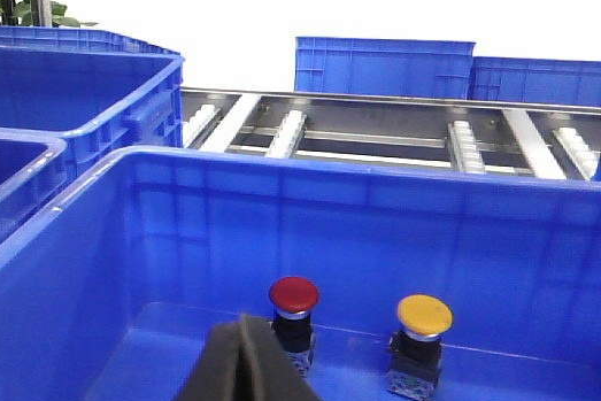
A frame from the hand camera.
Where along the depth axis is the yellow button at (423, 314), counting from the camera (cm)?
It's 40.0 centimetres away.
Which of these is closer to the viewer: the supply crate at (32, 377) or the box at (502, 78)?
The supply crate, by the look of it.
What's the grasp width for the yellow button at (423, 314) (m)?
That'd be about 0.037 metres.
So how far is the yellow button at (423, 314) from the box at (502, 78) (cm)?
About 115.7 centimetres.
